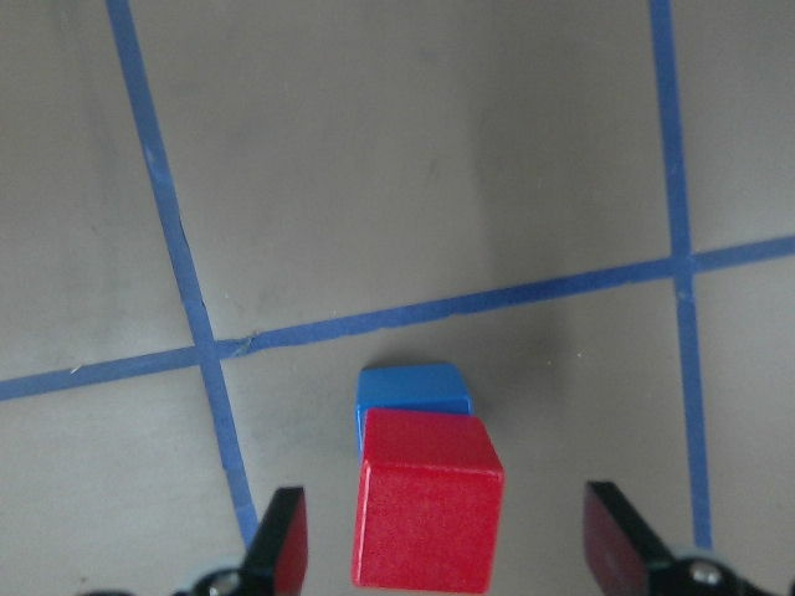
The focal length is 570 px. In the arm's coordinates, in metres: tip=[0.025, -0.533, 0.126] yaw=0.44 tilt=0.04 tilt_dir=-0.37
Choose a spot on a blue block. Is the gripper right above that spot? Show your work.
Blue block: pixel (426, 388)
Going straight down, the gripper lands at: (431, 448)
Offset right in the picture ≈ 0.002 m
Offset up in the picture ≈ 0.007 m
Picture right, in the arm's axes = (cos(yaw), sin(yaw)) = (cos(0.44), sin(0.44)) = (0.905, 0.426)
Picture up, in the arm's axes = (-sin(yaw), cos(yaw)) = (-0.426, 0.905)
Move = offset right · picture right + offset up · picture up = 0.002 · (0.905, 0.426) + 0.007 · (-0.426, 0.905) = (-0.001, 0.007) m
New position = tip + move = (0.025, -0.533) + (-0.001, 0.007) = (0.024, -0.526) m
Distance to move = √((-0.001)² + 0.007²) = 0.007 m
Lined up (within 0.02 m)? 0.007 < 0.02, so yes
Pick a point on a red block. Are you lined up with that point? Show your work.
Red block: pixel (431, 478)
Going straight down, the gripper lands at: (431, 448)
Offset right in the picture ≈ -0.001 m
Offset up in the picture ≈ -0.006 m
Picture right, in the arm's axes = (cos(yaw), sin(yaw)) = (cos(0.44), sin(0.44)) = (0.905, 0.426)
Picture up, in the arm's axes = (-sin(yaw), cos(yaw)) = (-0.426, 0.905)
Move = offset right · picture right + offset up · picture up = -0.001 · (0.905, 0.426) + (-0.006) · (-0.426, 0.905) = (0.002, -0.006) m
New position = tip + move = (0.025, -0.533) + (0.002, -0.006) = (0.027, -0.539) m
Distance to move = √(0.002² + (-0.006)²) = 0.006 m
Lined up (within 0.02 m)? 0.006 < 0.02, so yes
